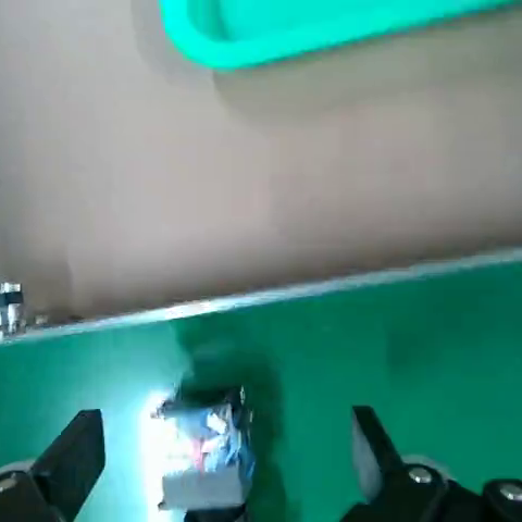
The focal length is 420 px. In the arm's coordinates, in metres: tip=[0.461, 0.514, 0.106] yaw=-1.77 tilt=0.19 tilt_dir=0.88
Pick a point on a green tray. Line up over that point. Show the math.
Green tray: at (222, 33)
Where the gripper would land: (245, 386)
Offset right in the image ≈ -0.023 m
Offset up in the image ≈ 0.187 m
Image right, in the arm's axes = (cos(yaw), sin(yaw)) = (cos(-1.77), sin(-1.77)) = (-0.198, -0.980)
Image up, in the arm's axes = (-sin(yaw), cos(yaw)) = (0.980, -0.198)
Move = offset right × image right + offset up × image up = -0.023 × (-0.198, -0.980) + 0.187 × (0.980, -0.198) = (0.188, -0.014) m
Target = tip + move = (0.461, 0.514) + (0.188, -0.014) = (0.649, 0.500) m
Length of the move = √(0.188² + (-0.014)²) = 0.189 m
Lined up already (within 0.02 m)? 0.189 ≥ 0.02, so no
